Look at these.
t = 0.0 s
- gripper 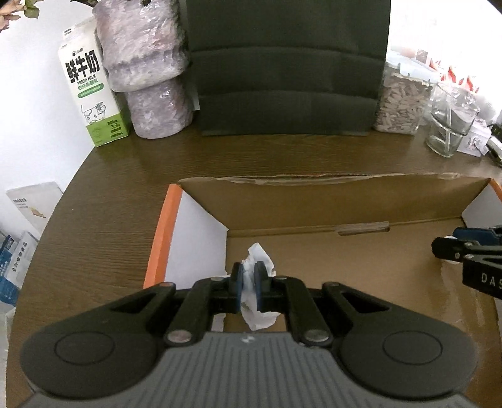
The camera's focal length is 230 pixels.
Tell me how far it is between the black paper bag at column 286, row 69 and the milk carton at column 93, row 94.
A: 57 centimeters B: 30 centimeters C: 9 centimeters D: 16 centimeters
B
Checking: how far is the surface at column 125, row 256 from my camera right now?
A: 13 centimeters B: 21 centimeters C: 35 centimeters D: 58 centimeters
B
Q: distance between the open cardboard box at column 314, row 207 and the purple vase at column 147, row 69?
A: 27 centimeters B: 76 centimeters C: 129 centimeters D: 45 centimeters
A
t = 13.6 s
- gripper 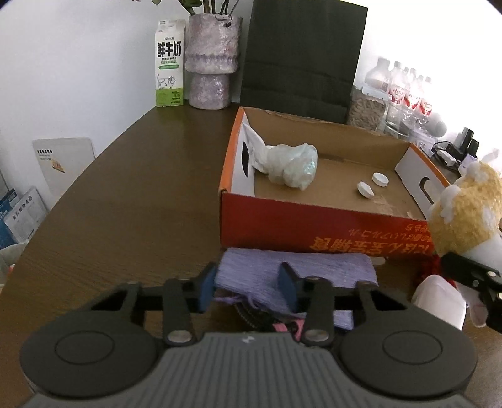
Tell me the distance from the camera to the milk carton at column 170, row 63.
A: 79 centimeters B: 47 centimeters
B
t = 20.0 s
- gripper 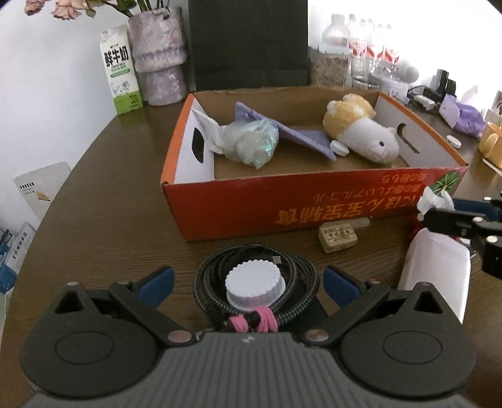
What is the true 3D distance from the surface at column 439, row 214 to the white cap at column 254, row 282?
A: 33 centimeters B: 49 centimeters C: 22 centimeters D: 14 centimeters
D
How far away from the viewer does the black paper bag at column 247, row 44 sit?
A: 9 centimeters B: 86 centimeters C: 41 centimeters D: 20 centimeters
C
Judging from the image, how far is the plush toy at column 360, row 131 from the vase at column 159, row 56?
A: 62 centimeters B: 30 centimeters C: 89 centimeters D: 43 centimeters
D
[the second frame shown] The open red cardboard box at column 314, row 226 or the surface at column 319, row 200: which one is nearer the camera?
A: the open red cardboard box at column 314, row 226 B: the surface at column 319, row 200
A
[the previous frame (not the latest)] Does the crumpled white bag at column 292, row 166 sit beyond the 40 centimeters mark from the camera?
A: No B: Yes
A
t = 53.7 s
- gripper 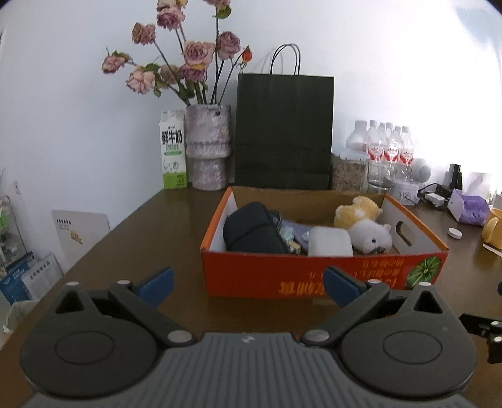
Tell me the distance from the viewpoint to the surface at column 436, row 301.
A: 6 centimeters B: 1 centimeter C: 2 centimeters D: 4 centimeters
A
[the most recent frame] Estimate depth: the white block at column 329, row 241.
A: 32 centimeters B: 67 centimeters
A
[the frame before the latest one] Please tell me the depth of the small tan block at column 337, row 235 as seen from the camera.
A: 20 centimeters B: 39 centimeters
A
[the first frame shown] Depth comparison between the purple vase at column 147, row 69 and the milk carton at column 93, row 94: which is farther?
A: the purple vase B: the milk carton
B
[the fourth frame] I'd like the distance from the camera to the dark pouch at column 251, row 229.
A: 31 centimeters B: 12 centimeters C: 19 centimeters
A
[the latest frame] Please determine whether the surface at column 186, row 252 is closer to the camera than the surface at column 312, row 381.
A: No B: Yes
A
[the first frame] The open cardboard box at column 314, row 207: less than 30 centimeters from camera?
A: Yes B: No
A
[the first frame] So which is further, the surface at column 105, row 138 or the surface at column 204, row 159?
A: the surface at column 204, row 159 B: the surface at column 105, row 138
B
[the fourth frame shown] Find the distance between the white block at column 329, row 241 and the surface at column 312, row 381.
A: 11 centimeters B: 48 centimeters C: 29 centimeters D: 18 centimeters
C
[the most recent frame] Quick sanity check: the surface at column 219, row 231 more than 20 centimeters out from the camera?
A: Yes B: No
A
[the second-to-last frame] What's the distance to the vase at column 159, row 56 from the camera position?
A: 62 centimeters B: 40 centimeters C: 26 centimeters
B
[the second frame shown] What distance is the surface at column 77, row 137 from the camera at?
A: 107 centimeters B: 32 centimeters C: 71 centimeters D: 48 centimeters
C
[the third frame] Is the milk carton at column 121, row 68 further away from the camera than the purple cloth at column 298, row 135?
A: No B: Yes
B
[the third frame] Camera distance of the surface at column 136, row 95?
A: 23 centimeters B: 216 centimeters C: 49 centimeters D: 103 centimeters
C
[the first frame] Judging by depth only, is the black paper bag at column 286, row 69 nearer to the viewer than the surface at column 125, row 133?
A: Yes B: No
A
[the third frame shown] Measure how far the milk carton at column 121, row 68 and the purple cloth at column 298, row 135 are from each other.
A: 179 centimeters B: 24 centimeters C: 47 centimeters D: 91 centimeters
C
